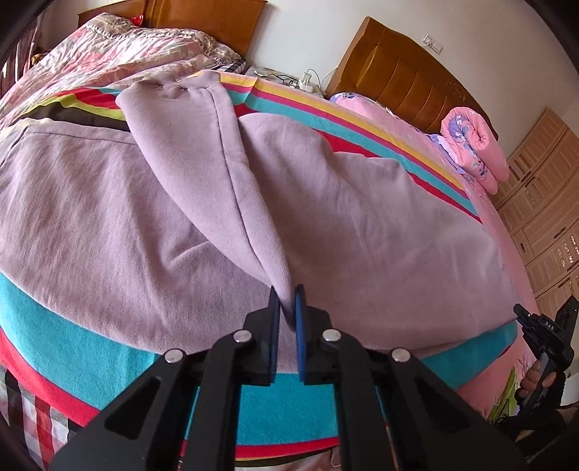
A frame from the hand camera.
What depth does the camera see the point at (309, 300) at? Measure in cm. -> approx. 15.8cm
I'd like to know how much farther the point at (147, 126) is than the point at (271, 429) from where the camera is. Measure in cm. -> approx. 6.4cm
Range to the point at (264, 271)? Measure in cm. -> approx. 14.0cm
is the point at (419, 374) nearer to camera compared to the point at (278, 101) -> yes
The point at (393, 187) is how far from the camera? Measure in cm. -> approx. 28.9cm
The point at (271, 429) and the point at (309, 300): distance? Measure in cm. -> approx. 9.9cm
